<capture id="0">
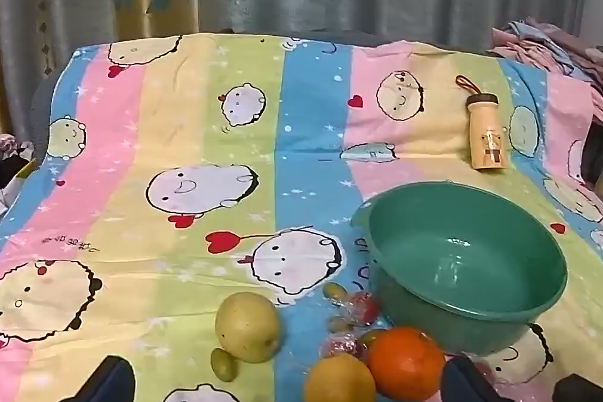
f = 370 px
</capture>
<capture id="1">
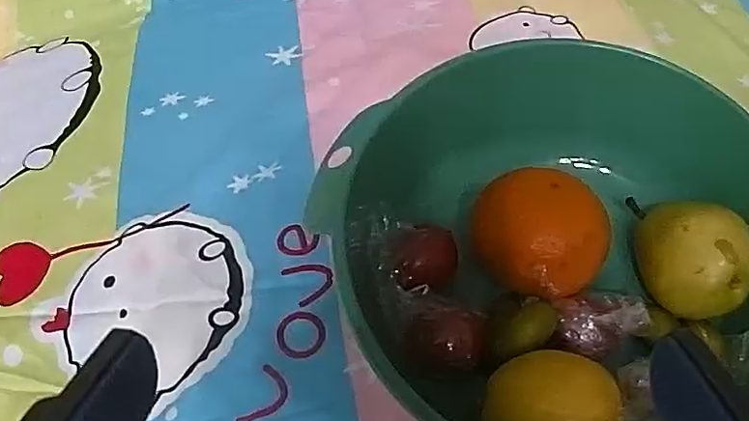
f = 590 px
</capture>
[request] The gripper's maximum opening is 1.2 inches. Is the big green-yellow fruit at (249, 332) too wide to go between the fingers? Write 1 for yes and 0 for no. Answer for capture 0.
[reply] 1
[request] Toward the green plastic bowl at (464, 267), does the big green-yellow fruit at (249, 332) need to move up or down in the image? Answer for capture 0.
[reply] Up.
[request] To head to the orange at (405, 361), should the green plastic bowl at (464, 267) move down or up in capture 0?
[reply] Down.
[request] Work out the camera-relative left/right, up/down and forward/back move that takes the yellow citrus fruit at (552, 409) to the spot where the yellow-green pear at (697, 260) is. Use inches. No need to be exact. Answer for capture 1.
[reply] 3 inches right, 2 inches up and 1 inch forward.
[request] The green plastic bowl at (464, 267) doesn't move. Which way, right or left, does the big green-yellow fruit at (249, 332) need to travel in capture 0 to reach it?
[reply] Right.
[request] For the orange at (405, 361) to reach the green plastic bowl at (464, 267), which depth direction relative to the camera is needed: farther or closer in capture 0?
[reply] Farther.
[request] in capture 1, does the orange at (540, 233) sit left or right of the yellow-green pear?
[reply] Left.
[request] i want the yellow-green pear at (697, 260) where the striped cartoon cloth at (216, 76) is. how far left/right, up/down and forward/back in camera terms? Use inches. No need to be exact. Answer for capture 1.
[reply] 10 inches left, 4 inches up and 5 inches forward.
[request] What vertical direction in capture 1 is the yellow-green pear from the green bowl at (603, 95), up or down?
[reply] Down.
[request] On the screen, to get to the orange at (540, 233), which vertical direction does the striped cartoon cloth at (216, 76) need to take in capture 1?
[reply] Down.
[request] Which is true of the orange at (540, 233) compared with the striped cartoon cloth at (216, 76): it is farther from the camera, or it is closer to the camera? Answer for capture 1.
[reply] Closer.
